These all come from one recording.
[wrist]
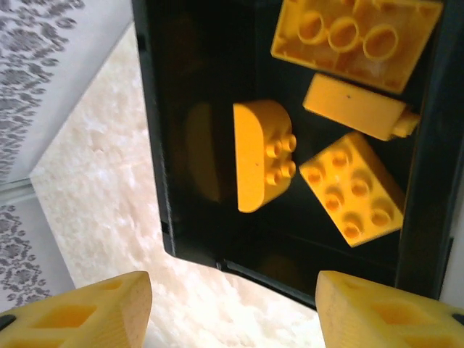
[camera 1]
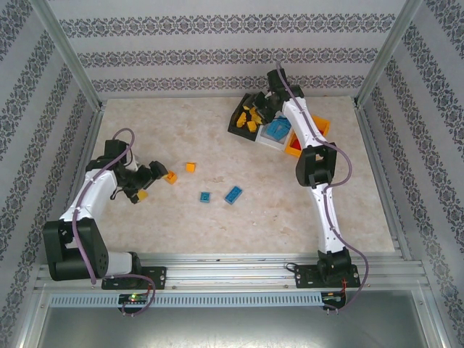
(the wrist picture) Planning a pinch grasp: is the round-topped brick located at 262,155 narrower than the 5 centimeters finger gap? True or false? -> true
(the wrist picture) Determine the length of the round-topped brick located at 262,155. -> 5.9 centimeters
